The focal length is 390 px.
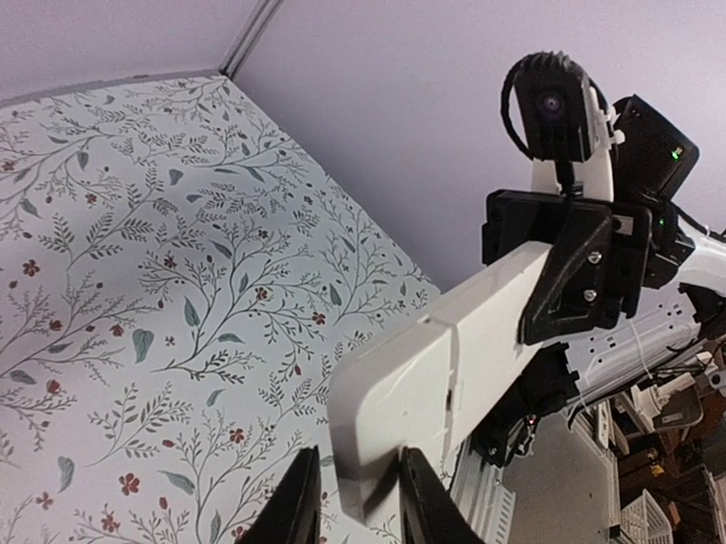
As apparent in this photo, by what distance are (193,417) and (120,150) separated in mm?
324

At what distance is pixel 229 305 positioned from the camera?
14.99 inches

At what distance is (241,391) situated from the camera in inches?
13.05

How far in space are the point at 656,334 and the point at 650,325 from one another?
0.015m

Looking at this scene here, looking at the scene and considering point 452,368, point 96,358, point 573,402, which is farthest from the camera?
point 573,402

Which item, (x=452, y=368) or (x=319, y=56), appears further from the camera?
(x=319, y=56)

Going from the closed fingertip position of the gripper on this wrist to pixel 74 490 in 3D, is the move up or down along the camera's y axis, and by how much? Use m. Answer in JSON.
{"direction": "down", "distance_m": 0.106}

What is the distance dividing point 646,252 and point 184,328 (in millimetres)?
362

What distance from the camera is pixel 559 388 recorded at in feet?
1.494

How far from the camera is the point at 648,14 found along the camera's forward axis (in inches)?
15.29

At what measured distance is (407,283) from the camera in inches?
24.35

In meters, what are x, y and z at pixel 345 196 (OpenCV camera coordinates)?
(-0.024, -0.119, 0.656)

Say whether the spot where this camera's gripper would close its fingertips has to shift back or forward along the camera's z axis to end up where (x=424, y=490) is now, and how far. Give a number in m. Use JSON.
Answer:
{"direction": "back", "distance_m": 0.022}

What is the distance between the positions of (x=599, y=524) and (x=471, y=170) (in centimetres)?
74.7

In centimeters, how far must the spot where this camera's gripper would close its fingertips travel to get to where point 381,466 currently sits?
0.7

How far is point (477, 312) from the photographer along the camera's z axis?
0.110 m

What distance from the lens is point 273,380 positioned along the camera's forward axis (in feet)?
1.188

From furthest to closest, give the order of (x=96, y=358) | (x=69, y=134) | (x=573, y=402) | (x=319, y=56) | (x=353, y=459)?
1. (x=573, y=402)
2. (x=319, y=56)
3. (x=69, y=134)
4. (x=96, y=358)
5. (x=353, y=459)

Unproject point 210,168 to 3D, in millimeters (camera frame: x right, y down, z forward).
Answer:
(-199, -130, 480)

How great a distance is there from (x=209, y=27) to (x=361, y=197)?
42.5 cm

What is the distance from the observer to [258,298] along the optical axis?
0.409 meters

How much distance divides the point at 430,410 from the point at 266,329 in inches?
12.46

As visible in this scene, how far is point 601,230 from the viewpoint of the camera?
16.0 cm

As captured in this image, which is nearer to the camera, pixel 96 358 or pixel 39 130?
pixel 96 358

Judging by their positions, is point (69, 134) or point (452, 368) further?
point (69, 134)

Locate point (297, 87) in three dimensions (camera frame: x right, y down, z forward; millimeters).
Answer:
(-118, -338, 677)

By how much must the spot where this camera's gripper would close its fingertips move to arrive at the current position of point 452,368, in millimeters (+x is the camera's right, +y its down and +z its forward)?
(26, -24, 12)
